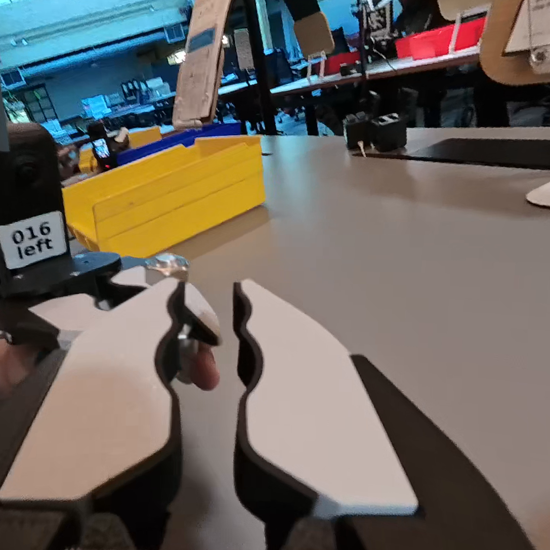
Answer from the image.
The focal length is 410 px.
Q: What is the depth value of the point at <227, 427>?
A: 26.5 centimetres
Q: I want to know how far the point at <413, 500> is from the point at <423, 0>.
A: 331.5 centimetres
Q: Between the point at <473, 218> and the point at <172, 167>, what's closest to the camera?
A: the point at <473, 218>
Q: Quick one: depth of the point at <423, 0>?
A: 280.7 centimetres
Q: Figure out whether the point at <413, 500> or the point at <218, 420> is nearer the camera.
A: the point at <413, 500>
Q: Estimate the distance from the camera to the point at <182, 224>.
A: 59.8 centimetres
